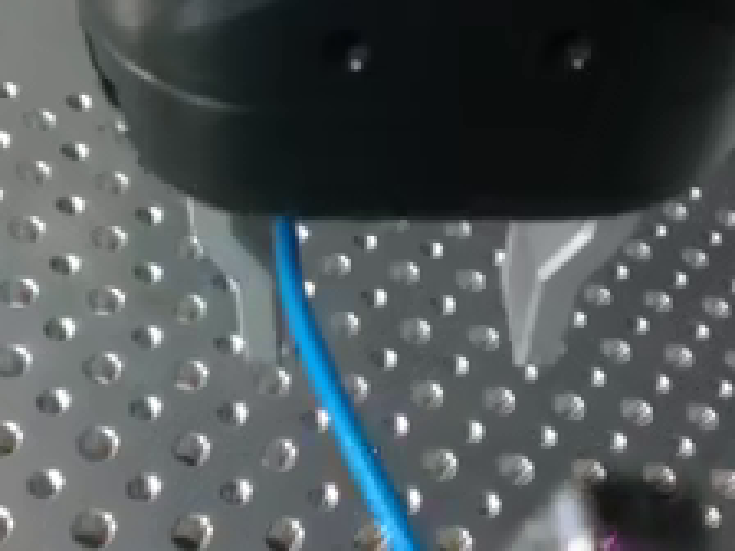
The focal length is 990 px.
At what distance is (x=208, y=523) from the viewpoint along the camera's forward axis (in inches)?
8.26

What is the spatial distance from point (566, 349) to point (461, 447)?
4.9cm

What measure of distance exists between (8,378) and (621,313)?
170 mm

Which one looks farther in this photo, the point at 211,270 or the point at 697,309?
the point at 697,309

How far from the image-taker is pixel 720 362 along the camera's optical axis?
0.953 feet

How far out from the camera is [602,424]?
0.261 meters

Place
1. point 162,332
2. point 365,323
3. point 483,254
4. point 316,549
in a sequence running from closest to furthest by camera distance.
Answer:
point 316,549 → point 162,332 → point 365,323 → point 483,254

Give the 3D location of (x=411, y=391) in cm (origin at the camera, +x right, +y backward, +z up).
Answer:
(1.1, -24.9, -2.9)

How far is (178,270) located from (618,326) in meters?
0.126

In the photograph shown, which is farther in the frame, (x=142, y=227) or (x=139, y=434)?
(x=142, y=227)

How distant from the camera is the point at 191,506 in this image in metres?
0.211

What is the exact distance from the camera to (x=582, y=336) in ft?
0.917

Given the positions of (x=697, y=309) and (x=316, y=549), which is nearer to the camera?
(x=316, y=549)

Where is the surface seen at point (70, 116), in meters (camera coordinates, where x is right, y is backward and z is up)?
(-0.082, -0.274, 0.044)

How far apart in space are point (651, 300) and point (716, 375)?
0.098 feet

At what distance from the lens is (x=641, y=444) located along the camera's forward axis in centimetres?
26.1

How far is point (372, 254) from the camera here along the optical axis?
275mm

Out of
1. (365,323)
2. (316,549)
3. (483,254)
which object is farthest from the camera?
(483,254)

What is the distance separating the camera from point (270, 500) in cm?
21.8

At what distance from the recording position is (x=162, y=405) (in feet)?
0.737

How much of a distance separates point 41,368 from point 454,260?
0.391 feet

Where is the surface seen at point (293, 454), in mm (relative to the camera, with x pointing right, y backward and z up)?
(-17, -228, -41)

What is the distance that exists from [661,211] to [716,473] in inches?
3.84
